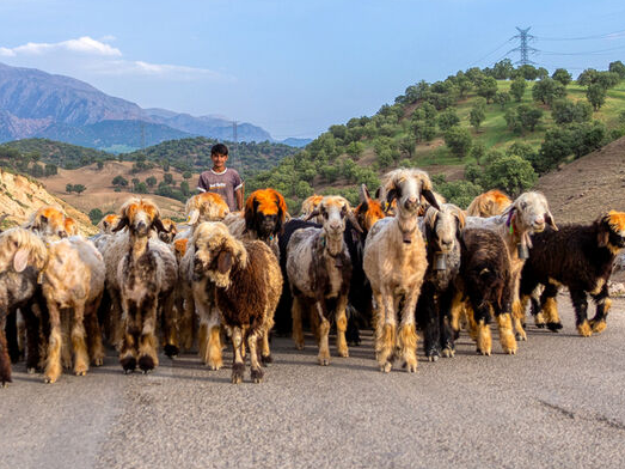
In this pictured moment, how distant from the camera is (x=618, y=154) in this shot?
67096mm

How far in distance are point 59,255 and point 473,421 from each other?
490 centimetres

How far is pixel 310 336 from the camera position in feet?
45.7

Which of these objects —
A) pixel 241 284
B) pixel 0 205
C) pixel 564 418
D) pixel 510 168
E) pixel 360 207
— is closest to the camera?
pixel 564 418

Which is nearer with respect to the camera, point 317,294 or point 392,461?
point 392,461

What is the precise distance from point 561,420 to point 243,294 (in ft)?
11.9

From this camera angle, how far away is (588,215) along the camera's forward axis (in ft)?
166

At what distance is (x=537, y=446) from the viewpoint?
7.13 metres

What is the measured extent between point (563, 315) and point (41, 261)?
9.54 meters

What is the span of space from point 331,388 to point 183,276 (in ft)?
10.1

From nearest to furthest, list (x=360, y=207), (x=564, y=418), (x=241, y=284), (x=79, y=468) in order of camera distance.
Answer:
(x=79, y=468) → (x=564, y=418) → (x=241, y=284) → (x=360, y=207)

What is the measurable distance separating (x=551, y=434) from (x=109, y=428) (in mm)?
3584

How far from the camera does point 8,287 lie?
945 centimetres

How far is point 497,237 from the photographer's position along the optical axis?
38.2 ft

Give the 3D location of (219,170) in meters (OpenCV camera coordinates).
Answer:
(-1.59, -1.08, 15.21)

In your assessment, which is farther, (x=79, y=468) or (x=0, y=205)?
(x=0, y=205)

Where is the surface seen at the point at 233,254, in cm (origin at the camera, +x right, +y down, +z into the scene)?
(-87, 21, 992)

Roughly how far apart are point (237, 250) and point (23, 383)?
276 cm

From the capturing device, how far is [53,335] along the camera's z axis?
9988 mm

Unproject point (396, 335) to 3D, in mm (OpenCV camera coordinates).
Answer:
(941, 1155, 10745)

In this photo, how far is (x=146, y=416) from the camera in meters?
8.11

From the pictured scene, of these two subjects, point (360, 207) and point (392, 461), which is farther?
point (360, 207)

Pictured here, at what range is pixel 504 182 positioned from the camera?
7087 centimetres
